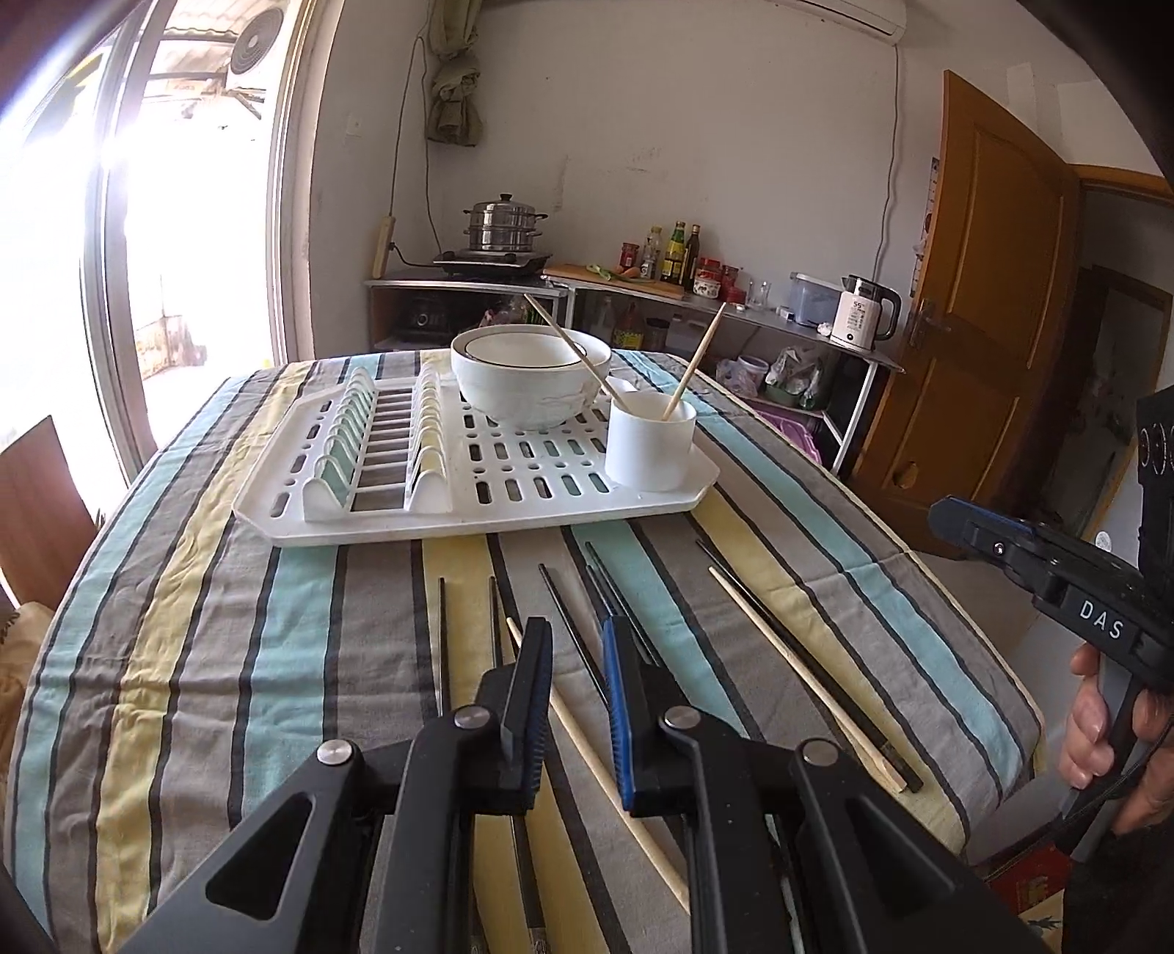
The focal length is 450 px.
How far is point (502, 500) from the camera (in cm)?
32.5
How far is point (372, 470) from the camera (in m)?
0.34
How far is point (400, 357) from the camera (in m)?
0.58
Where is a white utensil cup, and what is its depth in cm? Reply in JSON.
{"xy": [646, 448], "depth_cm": 33.1}
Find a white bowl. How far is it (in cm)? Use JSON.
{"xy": [519, 395], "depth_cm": 37.1}
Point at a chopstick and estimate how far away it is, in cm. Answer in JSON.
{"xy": [674, 882], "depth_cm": 13.7}
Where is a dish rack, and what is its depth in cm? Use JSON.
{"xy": [365, 461], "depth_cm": 35.2}
